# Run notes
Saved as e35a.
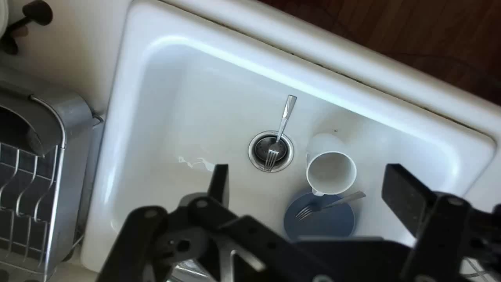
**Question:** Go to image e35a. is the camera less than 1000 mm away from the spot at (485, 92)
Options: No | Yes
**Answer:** No

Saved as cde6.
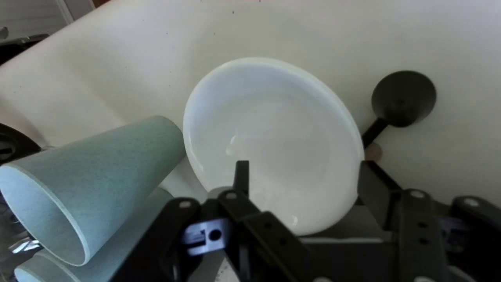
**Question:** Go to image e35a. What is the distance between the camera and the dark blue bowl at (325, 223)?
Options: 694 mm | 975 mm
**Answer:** 694 mm

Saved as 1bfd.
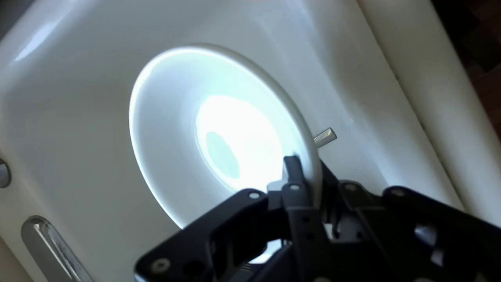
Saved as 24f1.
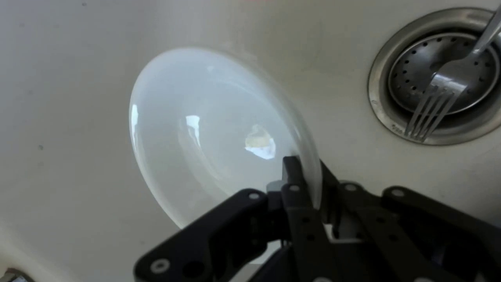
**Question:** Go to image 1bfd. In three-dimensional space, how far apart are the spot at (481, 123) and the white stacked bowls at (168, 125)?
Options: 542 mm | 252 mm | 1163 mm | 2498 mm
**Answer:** 252 mm

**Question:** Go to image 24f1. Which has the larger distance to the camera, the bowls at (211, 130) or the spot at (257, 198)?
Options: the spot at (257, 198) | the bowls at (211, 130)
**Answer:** the bowls at (211, 130)

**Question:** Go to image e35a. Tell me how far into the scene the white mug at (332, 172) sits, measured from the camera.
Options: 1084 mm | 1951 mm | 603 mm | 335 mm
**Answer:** 603 mm

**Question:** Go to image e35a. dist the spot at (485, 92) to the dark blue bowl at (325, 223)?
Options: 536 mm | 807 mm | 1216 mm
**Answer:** 1216 mm

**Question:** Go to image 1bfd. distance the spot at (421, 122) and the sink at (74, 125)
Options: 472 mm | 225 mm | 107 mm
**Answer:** 472 mm

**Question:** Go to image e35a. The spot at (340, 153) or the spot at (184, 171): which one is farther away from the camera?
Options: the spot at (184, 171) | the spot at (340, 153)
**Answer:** the spot at (184, 171)

